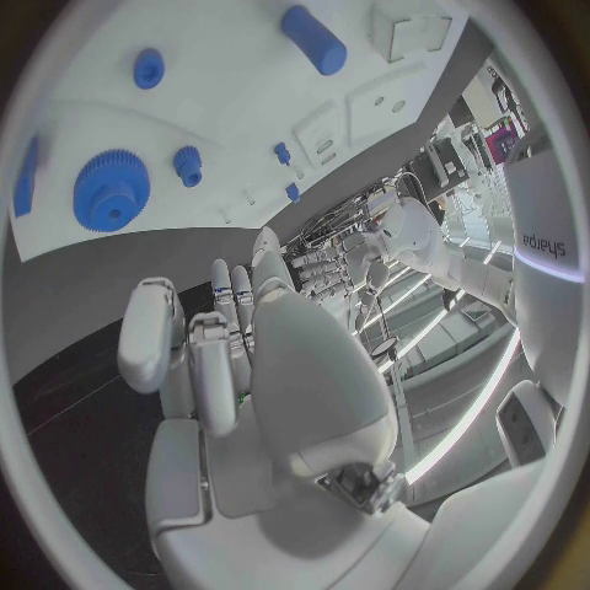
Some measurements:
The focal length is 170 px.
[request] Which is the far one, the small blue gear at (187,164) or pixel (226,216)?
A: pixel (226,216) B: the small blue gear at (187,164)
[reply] A
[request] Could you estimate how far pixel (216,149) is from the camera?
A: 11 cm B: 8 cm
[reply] A
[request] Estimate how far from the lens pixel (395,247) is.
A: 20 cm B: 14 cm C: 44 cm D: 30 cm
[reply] D
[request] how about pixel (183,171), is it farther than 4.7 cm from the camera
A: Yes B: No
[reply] A
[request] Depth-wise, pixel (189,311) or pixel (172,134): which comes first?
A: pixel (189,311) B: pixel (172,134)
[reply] B
